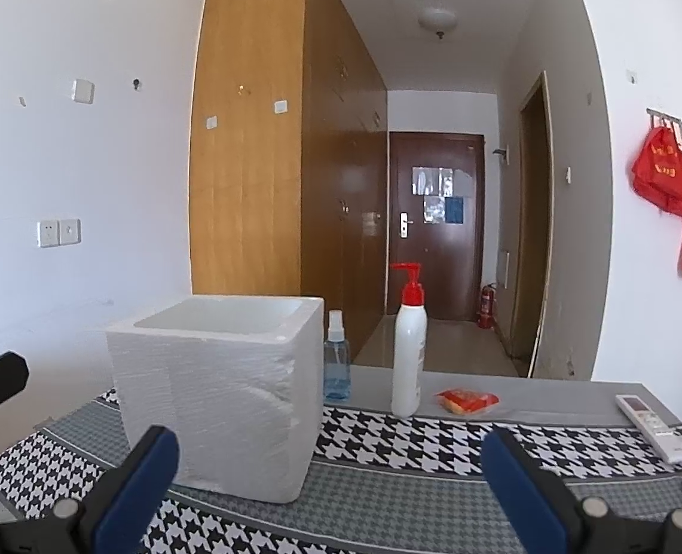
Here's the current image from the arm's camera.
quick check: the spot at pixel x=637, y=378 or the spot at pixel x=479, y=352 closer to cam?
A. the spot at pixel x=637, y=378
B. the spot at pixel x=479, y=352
A.
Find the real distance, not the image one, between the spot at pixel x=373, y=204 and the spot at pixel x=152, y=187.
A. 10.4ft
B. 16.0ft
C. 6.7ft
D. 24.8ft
C.
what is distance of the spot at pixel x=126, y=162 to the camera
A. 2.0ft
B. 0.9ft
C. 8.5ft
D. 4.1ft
D.
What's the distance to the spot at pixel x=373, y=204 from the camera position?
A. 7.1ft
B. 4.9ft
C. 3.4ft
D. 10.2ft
D.
